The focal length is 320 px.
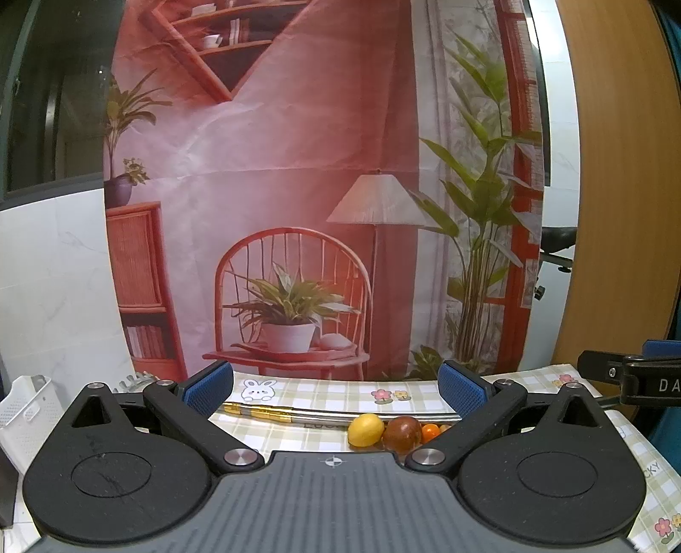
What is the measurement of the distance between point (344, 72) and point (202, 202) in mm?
477

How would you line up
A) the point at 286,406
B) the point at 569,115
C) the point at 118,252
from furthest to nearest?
the point at 569,115
the point at 118,252
the point at 286,406

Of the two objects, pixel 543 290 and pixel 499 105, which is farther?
pixel 543 290

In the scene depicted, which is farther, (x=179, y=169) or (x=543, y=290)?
(x=543, y=290)

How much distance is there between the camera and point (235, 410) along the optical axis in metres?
0.542

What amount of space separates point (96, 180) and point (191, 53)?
0.698 meters

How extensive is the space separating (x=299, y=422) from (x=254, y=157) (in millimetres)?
592

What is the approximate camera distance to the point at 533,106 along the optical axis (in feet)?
2.115

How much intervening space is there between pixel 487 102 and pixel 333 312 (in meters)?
0.697

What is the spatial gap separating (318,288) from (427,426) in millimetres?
437

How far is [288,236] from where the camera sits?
0.753 metres

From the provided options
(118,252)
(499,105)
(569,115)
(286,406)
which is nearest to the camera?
(286,406)

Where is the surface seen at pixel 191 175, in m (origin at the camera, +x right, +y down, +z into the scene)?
(-0.355, -0.280, 0.704)

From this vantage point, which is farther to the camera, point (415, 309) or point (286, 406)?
point (415, 309)

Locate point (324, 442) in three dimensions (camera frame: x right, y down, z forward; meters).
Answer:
(-0.015, 0.260, 0.487)

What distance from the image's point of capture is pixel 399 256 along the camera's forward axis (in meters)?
0.772

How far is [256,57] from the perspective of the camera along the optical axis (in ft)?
2.027

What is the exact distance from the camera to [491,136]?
0.680 metres

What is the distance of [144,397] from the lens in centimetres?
8.3

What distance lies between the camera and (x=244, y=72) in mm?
631

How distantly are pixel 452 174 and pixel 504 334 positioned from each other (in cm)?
48.3

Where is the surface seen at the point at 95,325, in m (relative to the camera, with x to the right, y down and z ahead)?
(-1.009, 0.161, 1.058)

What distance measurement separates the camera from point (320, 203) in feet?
2.399
